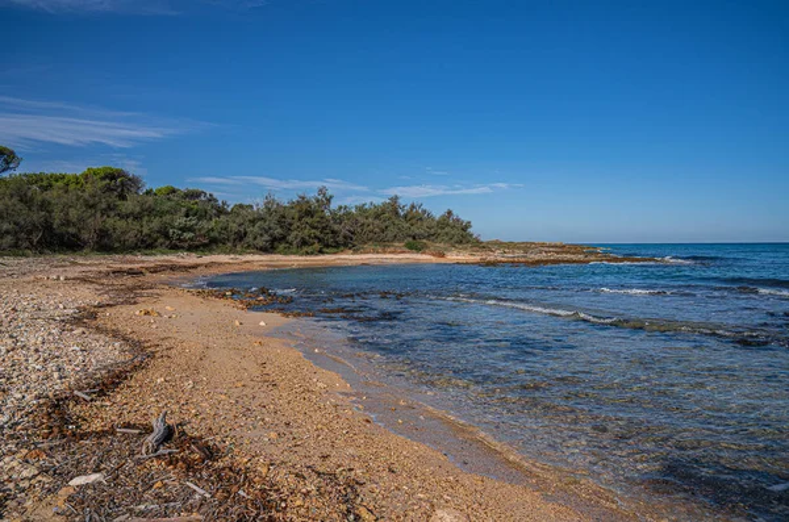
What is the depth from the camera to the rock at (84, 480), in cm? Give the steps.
Edge pixels: (68, 482), (104, 476)
Real size across the line of sight ≈ 29.4 cm
Apparent size = √((104 − 68)² + (482 − 476)²) = 36 px
Focal length ≈ 450 px
Distance = focal length × real size ÷ apparent size = 450 × 29.4 ÷ 36 = 367.5 cm
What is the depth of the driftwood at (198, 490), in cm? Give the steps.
Edge pixels: (185, 482), (210, 497)
Real size across the line of sight ≈ 23.4 cm
Apparent size = √((210 − 185)² + (497 − 482)²) = 29 px
Distance = focal length × real size ÷ apparent size = 450 × 23.4 ÷ 29 = 363.1 cm
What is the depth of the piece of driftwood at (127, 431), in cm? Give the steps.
Edge pixels: (115, 429), (143, 432)
Real size across the line of sight ≈ 28.5 cm
Apparent size = √((143 − 115)² + (432 − 429)²) = 28 px
Distance = focal length × real size ÷ apparent size = 450 × 28.5 ÷ 28 = 458.0 cm
